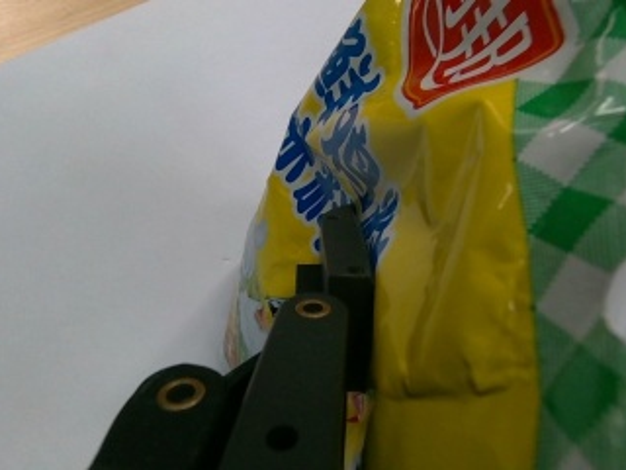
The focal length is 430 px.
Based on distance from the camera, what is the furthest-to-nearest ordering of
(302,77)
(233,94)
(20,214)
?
(302,77), (233,94), (20,214)

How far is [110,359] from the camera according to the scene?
19.2 centimetres

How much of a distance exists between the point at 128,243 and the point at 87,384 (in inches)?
2.69

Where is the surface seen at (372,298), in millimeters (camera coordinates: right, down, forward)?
(12, 12, 83)

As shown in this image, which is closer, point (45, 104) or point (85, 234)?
point (85, 234)

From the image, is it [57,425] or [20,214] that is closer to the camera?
[57,425]

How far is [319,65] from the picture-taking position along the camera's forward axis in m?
0.309

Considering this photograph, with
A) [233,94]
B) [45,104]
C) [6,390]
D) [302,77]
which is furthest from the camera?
[302,77]

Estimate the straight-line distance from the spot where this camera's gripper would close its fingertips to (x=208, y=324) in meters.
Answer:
0.125

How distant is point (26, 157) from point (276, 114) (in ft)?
0.469

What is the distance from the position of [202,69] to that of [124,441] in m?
0.262

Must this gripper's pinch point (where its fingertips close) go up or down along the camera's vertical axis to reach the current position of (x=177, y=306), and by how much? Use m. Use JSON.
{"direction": "down", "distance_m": 0.033}

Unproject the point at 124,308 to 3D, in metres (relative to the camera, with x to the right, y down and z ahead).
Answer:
(-0.090, 0.035, 0.202)

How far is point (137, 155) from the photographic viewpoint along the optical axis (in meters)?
0.236

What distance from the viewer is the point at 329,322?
73 millimetres

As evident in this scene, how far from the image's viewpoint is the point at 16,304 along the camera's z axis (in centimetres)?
18.9

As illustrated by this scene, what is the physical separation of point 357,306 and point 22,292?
0.177 m

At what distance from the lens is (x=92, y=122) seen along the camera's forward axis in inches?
9.25

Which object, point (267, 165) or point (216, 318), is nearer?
point (216, 318)

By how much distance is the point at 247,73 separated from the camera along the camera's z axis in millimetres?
284

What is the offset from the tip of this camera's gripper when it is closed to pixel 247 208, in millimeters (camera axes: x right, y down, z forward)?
(-48, -17, 133)

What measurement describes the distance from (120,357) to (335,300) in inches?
6.04

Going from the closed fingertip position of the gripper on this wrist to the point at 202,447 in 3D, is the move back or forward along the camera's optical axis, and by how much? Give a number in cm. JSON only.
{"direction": "back", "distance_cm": 5.9}

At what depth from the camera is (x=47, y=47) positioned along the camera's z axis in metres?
0.244

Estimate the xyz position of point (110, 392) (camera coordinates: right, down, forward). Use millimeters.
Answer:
(-89, 70, 187)

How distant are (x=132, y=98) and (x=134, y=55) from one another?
3.3cm

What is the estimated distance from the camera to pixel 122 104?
0.804 ft
